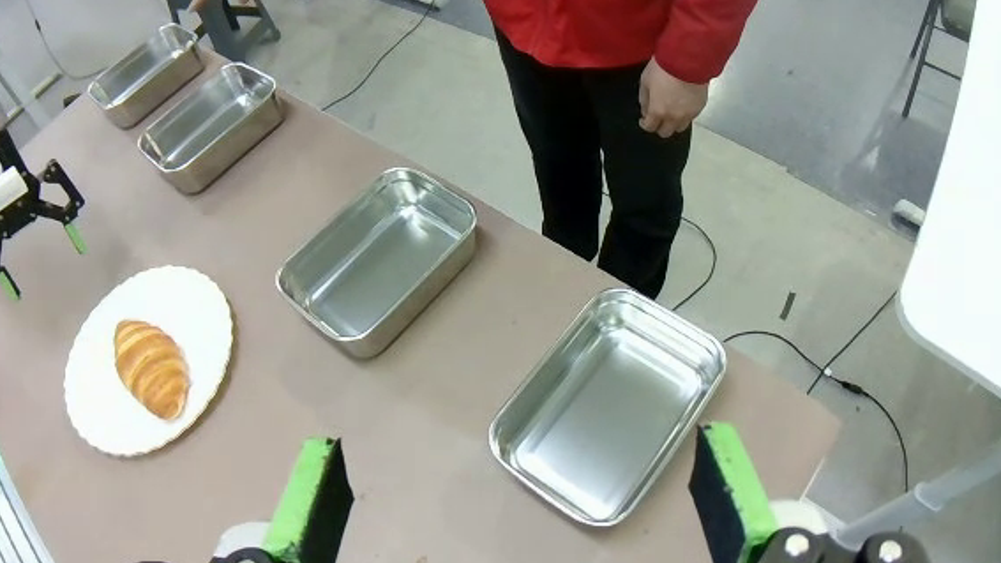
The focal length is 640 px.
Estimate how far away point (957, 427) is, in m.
1.249
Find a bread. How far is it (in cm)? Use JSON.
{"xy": [150, 359], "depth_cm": 56.5}
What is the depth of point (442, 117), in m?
2.101
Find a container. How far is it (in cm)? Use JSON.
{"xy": [366, 276], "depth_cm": 64.3}
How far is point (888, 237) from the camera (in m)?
1.596
